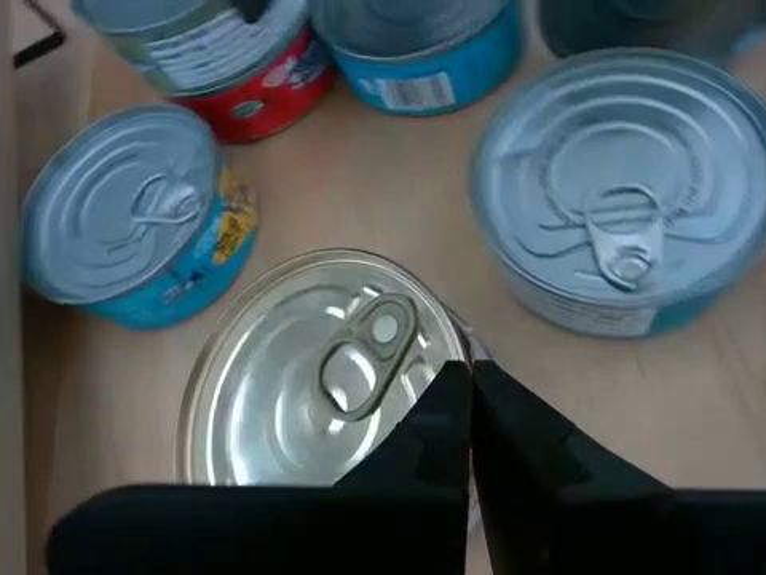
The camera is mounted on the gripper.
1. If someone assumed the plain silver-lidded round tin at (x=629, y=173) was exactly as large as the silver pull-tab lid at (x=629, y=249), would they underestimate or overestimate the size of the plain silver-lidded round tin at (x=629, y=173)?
underestimate
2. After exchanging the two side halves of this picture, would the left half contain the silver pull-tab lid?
yes
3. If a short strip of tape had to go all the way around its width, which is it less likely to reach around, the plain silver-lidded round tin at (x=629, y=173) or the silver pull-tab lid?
the plain silver-lidded round tin
